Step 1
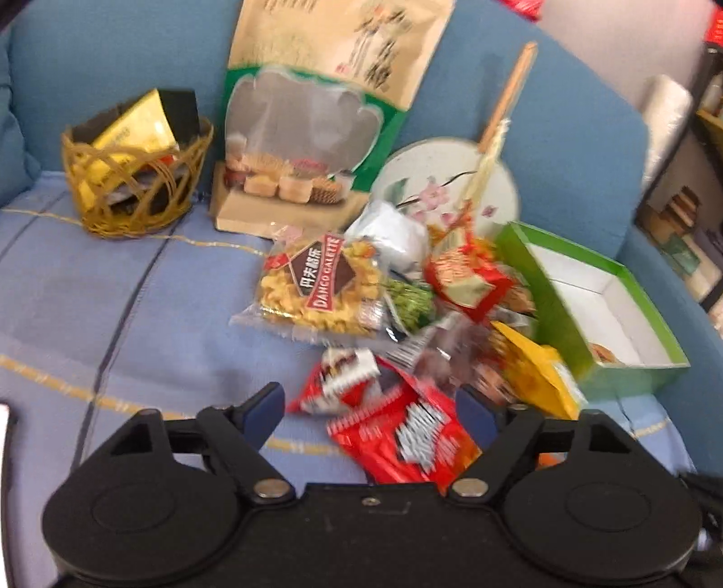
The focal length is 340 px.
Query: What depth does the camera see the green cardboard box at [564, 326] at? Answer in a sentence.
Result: From the lens, the green cardboard box at [564, 326] is about 0.274 meters away.
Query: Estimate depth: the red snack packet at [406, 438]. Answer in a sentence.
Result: The distance from the camera to the red snack packet at [406, 438] is 0.177 meters.
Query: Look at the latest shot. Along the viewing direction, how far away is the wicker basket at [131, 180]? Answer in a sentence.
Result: The z-distance from the camera to the wicker basket at [131, 180] is 0.189 meters.
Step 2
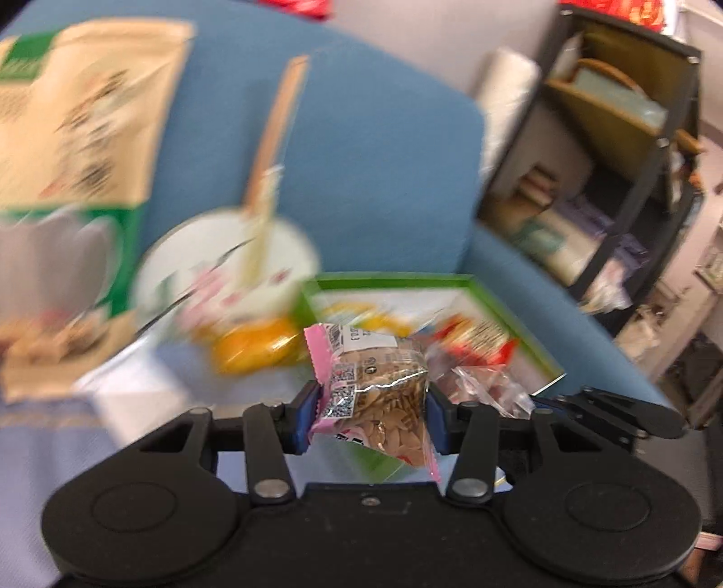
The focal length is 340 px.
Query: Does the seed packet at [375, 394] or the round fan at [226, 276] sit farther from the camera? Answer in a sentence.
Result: In this photo, of the seed packet at [375, 394] and the round fan at [226, 276], the more distant one is the round fan.
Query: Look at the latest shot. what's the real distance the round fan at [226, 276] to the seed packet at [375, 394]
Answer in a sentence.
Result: The vector from the round fan at [226, 276] to the seed packet at [375, 394] has a length of 0.228 meters.
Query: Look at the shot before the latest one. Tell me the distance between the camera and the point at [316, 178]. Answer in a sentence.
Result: The estimated depth of the point at [316, 178] from the camera is 0.268 meters.
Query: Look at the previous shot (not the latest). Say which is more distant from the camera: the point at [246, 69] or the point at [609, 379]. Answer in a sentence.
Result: Checking the point at [246, 69] against the point at [609, 379], the farther from the camera turns out to be the point at [609, 379].
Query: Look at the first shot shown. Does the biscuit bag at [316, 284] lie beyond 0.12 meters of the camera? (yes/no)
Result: Yes
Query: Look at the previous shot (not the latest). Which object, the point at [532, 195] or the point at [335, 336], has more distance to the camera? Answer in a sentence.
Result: Checking the point at [532, 195] against the point at [335, 336], the farther from the camera turns out to be the point at [532, 195].
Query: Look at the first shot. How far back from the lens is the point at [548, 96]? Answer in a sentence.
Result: The image puts the point at [548, 96] at a depth of 0.322 meters.
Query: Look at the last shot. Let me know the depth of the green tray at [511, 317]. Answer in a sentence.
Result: The estimated depth of the green tray at [511, 317] from the camera is 0.456 meters.
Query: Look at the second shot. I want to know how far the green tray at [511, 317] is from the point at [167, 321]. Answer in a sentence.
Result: The straight-line distance between the green tray at [511, 317] and the point at [167, 321] is 0.435 meters.
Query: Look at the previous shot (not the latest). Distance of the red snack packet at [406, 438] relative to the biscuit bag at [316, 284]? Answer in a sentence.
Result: The Euclidean distance from the biscuit bag at [316, 284] to the red snack packet at [406, 438] measures 0.120 meters.
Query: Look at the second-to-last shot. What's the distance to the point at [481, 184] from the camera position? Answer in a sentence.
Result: Looking through the camera, the point at [481, 184] is about 0.348 meters away.
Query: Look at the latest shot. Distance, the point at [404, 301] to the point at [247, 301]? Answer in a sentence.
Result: The vector from the point at [404, 301] to the point at [247, 301] has a length of 0.214 meters.
